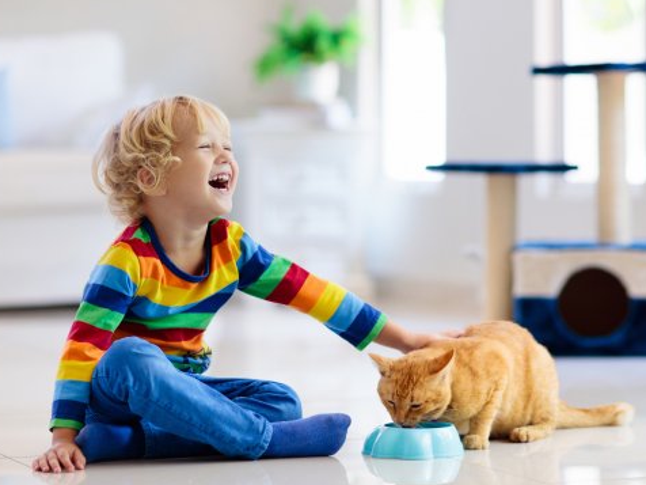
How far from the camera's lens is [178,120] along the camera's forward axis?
6.75ft

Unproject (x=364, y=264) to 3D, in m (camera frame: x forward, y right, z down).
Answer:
(5.28, 0.16, 0.08)

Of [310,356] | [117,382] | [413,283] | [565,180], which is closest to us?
[117,382]

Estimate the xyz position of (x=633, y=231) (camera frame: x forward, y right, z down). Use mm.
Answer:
(3969, 898, -31)

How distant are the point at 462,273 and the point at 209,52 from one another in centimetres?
165

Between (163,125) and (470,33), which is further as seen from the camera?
(470,33)

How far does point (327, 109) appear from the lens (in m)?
5.05

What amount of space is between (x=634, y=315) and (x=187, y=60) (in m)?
2.87

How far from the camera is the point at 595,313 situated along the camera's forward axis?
364cm

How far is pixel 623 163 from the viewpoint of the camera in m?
3.55

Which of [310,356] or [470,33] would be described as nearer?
[310,356]

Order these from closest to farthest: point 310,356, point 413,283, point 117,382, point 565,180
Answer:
point 117,382 → point 310,356 → point 565,180 → point 413,283

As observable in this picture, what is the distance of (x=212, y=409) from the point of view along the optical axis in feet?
6.39

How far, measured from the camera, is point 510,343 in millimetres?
2132

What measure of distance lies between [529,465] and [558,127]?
2495mm

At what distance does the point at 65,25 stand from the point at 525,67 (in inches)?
82.6

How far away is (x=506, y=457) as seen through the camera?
79.9 inches

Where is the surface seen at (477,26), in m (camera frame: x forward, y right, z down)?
(4.59, 0.52, -0.72)

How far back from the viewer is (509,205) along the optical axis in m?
3.62

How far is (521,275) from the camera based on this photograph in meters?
3.46

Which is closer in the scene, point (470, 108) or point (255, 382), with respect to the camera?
point (255, 382)

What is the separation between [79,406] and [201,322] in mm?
234

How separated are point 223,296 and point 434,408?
369 mm
